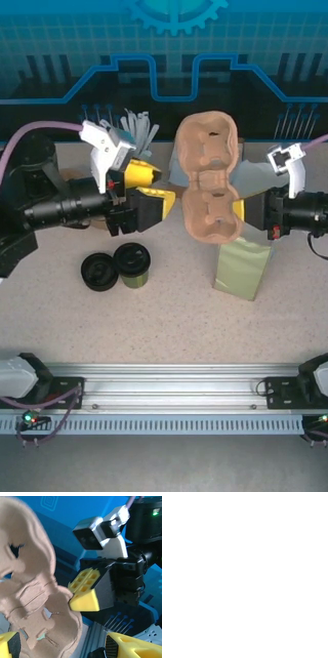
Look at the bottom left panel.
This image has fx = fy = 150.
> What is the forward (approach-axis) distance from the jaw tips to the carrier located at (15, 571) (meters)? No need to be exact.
Approx. 0.10 meters
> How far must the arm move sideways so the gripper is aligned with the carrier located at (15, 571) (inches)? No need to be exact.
2 inches left
